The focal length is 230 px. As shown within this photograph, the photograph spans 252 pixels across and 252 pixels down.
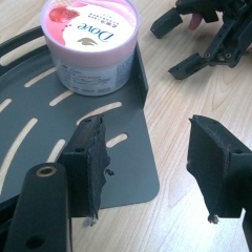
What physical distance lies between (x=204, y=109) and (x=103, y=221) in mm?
169

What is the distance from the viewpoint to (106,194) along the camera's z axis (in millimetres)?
216

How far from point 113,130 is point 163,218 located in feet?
0.328

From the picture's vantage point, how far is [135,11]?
232mm

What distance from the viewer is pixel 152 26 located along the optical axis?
303 millimetres

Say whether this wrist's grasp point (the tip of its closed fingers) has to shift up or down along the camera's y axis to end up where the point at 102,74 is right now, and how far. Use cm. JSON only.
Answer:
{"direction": "up", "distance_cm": 5.9}

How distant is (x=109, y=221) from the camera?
206mm

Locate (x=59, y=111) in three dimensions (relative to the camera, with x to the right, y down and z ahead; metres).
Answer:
(-0.074, -0.016, 0.252)

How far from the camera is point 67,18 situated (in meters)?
0.219

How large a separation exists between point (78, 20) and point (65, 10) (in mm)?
19

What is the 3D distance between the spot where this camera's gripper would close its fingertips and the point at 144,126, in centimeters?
13.9

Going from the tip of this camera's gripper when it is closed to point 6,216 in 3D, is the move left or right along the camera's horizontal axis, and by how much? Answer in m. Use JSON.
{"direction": "left", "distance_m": 0.045}

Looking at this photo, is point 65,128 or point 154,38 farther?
point 154,38

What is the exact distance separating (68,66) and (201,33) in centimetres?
21.2

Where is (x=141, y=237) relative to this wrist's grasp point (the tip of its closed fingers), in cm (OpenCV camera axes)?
(0.3, 9.2, 8.9)

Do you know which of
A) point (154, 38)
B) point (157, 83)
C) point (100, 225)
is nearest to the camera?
point (100, 225)

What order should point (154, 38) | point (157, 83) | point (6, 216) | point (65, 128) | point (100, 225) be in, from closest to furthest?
1. point (6, 216)
2. point (100, 225)
3. point (65, 128)
4. point (157, 83)
5. point (154, 38)

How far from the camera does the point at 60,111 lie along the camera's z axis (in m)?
0.252

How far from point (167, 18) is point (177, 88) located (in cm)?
9.4

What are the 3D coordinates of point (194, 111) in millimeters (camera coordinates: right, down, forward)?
(81, -17, 269)

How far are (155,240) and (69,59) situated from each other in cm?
18.2

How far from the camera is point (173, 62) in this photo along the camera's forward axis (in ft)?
0.992

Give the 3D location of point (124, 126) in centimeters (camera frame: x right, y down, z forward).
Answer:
(-0.2, 0.1, 25.0)

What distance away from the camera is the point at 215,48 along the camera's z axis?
0.248 m

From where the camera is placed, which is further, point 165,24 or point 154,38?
point 154,38

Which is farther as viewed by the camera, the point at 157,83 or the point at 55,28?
the point at 157,83

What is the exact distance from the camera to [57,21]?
0.216 meters
